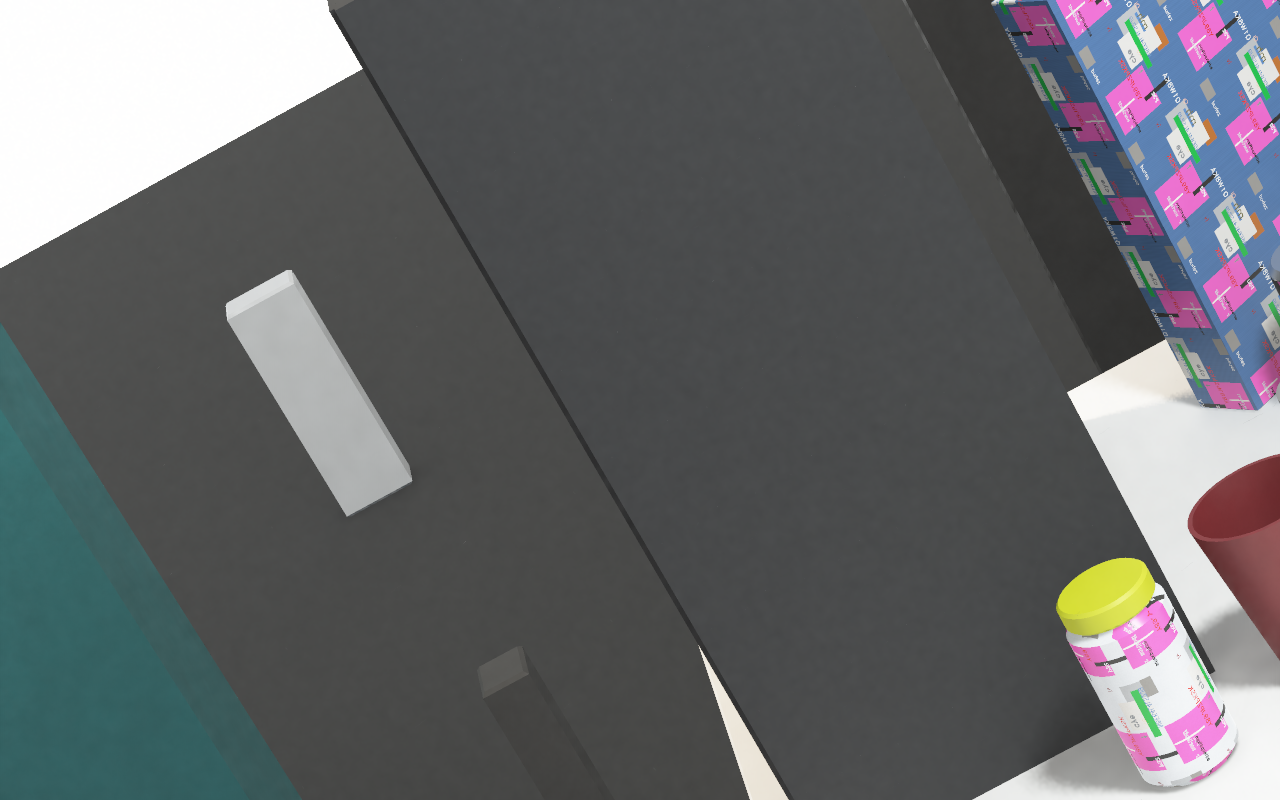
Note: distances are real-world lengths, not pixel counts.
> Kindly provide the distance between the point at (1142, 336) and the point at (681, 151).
Estimated: 6.3 ft.
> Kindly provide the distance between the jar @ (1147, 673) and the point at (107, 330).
Estimated: 14.3 ft.
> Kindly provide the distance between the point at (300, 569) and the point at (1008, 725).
Estimated: 9.7 ft.
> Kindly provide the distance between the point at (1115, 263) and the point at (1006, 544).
Estimated: 5.8 ft.
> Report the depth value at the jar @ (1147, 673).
Roughly 8.3 ft from the viewpoint.
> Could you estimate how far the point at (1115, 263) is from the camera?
That's 14.3 ft.
